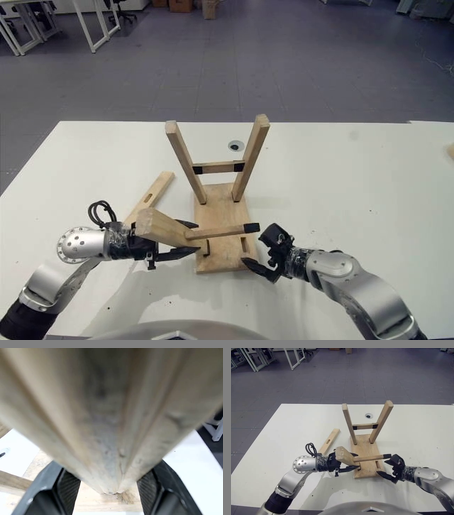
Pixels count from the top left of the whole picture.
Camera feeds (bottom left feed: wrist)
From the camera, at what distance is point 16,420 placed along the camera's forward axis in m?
0.037

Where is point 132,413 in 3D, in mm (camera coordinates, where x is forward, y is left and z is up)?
(37, -7, 9)

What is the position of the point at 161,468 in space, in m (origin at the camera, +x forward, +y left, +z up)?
(0.062, -0.029, -0.018)

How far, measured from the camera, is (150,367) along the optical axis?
0.098 ft

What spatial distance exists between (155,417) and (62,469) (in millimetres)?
57

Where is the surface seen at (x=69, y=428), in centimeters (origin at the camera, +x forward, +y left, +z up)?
(4.2, 1.7, 0.4)

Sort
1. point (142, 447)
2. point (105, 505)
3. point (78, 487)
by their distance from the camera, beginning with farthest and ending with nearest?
point (105, 505), point (78, 487), point (142, 447)

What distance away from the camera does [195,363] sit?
0.096 feet

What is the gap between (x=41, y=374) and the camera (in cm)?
3.1

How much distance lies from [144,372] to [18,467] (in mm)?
331

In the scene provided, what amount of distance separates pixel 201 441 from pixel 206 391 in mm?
249

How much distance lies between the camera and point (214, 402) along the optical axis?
0.035m

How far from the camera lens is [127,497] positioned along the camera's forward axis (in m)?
0.147

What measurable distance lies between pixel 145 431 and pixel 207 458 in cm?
22.7

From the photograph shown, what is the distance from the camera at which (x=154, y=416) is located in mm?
38

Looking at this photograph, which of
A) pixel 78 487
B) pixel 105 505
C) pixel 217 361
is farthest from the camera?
pixel 105 505

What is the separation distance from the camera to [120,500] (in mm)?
149

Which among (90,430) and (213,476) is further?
(213,476)

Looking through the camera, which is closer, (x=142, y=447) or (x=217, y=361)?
(x=217, y=361)

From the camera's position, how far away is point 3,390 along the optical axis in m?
0.031

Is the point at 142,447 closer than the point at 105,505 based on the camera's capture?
Yes
